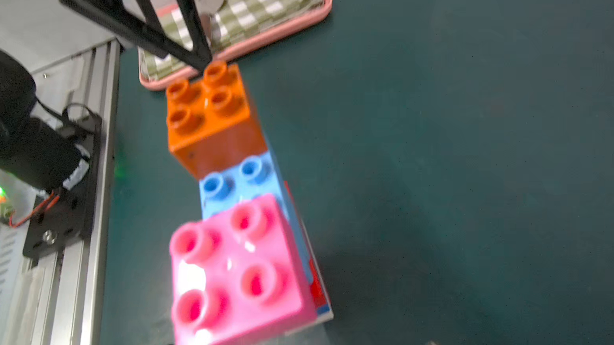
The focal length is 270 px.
Distance, the orange brick at 214,125 to the blue brick at 250,179?
Approximately 2.4 cm.
6 cm of clearance, enough for the orange brick at 214,125? True or false?
true
Distance of the orange brick at 214,125 from the lens?
It's 9.9 cm away.
What distance separates the pink studded plastic brick at 243,298 from the camera?
Depth: 6.4 cm.
What's the distance from my viewpoint to the blue brick at 250,179?
9.5 cm, roughly.
